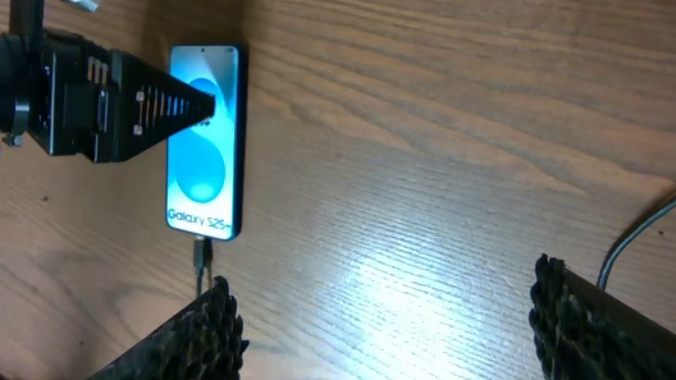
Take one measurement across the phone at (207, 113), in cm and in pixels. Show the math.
Real span ≈ 15.5 cm
Opposite edges: (202, 235), (210, 44)
Span in the image = √((210 - 202)² + (235 - 44)²) = 191 px
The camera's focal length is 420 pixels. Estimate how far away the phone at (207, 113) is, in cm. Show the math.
Distance = focal length · real span / span in the image = 420 · 15.5 / 191 = 34.1 cm
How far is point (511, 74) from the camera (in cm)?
25.7
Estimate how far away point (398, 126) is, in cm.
28.5
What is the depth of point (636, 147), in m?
0.235
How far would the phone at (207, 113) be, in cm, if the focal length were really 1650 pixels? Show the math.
Distance = focal length · real span / span in the image = 1650 · 15.5 / 191 = 133.9 cm
